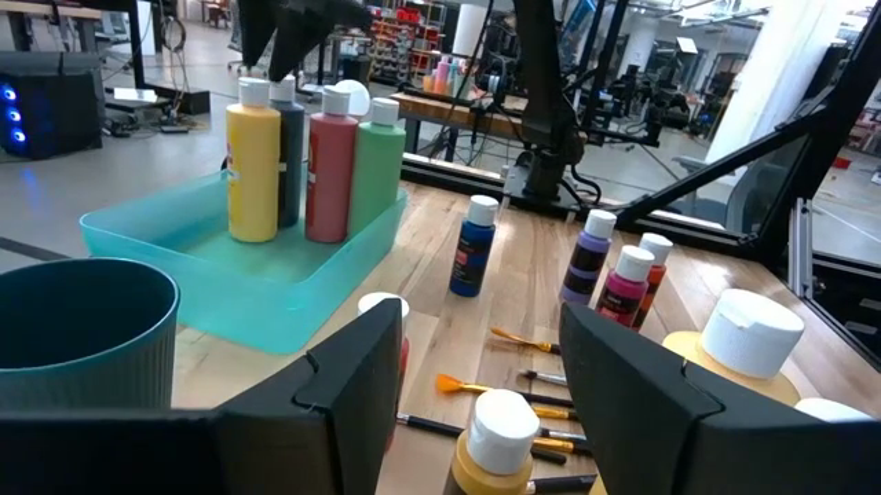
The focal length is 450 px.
In 'the dark bottle located at [478, 224] is ___ the camera than the dark teal round cup', which phrase, farther from or closer to, would make the sentence wrong?

closer to

Passing an item from the spot of the red bottle located at [332, 124] to the spot of the dark bottle located at [478, 224], which image direction does it move: right or left?

right

Spin the picture a full turn in its own plane. Which side of the dark teal round cup is the red bottle located at [332, 124] on then, right or left?

right

Suppose you stand behind the camera facing the same way. Which shoulder, right or left, is the yellow bottle located at [252, 118] farther from?

right

Would pushing the green bottle located at [380, 135] toward the gripper mean moving it rightward in the camera's view?

yes

In a nearest-first ordering of the dark teal round cup and the dark bottle located at [478, 224] by distance from the camera, would placing the dark bottle located at [478, 224] first be correct or wrong?

wrong

